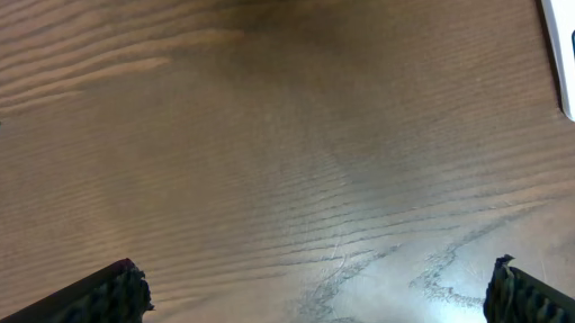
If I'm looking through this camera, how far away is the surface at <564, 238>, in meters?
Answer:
It's roughly 0.242 m from the lens.
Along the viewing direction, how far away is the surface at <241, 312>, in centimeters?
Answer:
29.0 cm, roughly.
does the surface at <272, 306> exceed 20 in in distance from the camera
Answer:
nope
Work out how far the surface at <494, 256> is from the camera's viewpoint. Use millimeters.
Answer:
Somewhere near 252 mm.
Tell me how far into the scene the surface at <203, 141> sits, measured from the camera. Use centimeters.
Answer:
Roughly 28.0 cm from the viewpoint.
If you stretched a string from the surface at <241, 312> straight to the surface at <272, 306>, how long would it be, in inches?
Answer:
roughly 1.0 in
